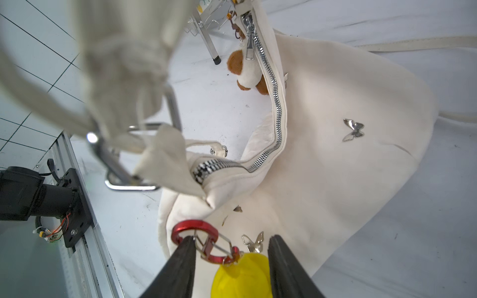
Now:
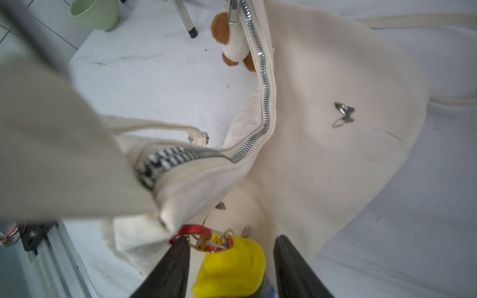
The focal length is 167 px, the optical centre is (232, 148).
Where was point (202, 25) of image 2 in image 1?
[225, 54]
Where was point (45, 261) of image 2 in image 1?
[81, 257]
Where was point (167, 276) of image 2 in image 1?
on the gripper
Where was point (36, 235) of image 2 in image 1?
[76, 233]
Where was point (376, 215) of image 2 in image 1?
[394, 231]
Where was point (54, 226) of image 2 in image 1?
[90, 227]
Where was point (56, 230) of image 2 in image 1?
[92, 231]
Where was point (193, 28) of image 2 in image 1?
[217, 57]
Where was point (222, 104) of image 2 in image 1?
[242, 122]
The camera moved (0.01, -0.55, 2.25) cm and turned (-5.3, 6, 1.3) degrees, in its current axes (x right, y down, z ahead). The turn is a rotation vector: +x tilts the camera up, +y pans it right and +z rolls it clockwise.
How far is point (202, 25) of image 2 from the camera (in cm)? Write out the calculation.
Match in image 1: (225, 54)
Lens distortion: small, but non-square pixels can throw off triangulation
Depth by eye ≈ 33.7 cm
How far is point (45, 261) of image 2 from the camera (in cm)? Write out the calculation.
Match in image 1: (81, 257)
Lens distortion: small, but non-square pixels can throw off triangulation
Depth by eye ≈ 30.2 cm
